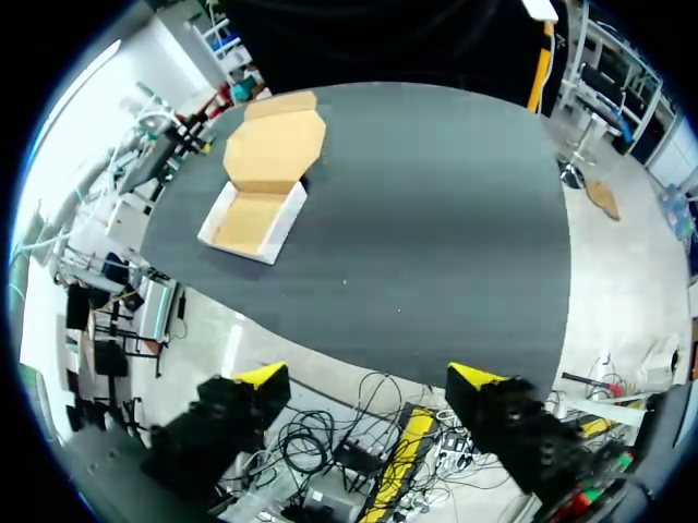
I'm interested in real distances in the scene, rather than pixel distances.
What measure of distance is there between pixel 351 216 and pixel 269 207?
169 mm

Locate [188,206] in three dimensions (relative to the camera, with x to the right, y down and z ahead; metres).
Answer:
(-0.504, -0.208, 0.485)

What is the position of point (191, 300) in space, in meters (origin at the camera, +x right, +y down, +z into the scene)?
(-1.292, 0.157, 1.344)

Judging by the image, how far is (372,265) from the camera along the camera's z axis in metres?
0.322

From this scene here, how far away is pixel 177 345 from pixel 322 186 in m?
1.772

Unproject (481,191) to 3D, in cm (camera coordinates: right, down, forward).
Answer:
(19.4, -14.6, 32.3)

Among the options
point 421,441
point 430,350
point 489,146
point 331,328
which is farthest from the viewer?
point 421,441

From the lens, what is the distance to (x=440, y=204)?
0.330 meters

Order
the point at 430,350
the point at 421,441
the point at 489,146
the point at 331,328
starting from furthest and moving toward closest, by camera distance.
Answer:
the point at 421,441, the point at 489,146, the point at 331,328, the point at 430,350

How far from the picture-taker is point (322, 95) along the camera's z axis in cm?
51.2

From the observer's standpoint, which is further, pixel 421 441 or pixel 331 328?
pixel 421 441

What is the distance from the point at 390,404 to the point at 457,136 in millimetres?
1002

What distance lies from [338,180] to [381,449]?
1006 millimetres

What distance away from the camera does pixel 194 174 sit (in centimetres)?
53.5

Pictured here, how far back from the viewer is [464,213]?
31.8cm

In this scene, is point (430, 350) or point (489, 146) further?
point (489, 146)

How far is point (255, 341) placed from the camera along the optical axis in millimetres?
1140

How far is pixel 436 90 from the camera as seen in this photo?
0.432 m

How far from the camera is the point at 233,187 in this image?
1.360 ft

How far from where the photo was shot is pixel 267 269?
35.7 centimetres

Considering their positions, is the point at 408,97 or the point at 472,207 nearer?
the point at 472,207

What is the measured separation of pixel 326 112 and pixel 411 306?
0.521 metres

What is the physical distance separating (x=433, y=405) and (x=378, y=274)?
839 millimetres
